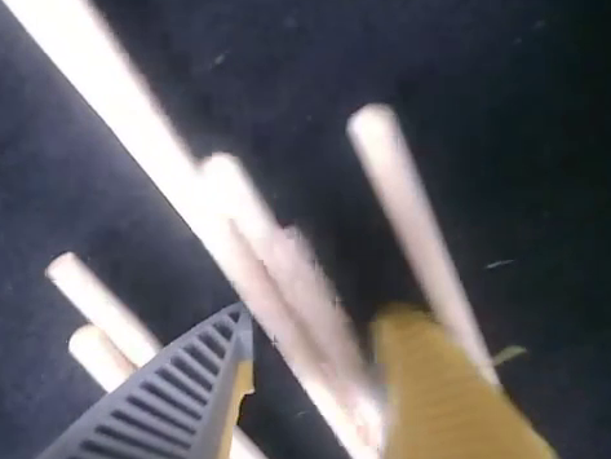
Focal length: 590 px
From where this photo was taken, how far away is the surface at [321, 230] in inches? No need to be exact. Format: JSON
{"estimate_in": 4}
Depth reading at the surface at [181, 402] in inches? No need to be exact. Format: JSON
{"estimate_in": 4}
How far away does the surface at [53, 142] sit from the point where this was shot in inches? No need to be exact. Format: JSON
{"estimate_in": 4}
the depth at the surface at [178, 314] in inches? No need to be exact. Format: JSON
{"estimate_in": 5}
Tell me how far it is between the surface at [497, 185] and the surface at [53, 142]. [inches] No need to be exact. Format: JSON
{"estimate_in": 3}
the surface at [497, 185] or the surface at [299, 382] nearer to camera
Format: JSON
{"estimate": "surface at [497, 185]"}
